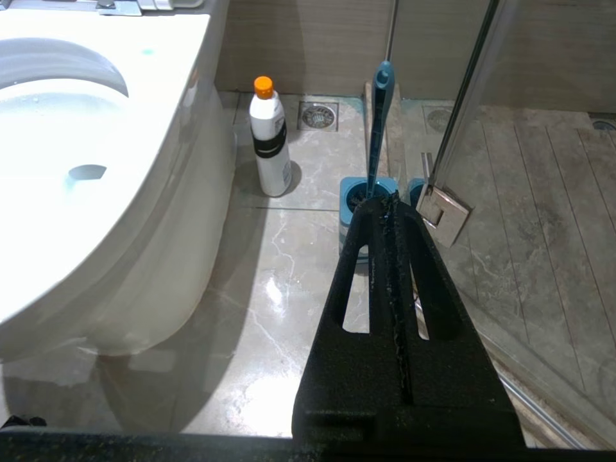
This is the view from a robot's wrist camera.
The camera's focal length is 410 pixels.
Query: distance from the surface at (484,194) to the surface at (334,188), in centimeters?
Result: Roughly 43.2cm.
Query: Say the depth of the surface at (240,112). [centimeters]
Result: I'd say 93.3cm.
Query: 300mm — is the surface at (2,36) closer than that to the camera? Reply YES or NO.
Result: NO.
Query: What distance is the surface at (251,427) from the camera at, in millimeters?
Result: Somewhere near 620mm.
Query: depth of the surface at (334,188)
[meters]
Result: About 0.838m.
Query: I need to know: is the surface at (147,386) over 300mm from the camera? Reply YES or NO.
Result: YES.
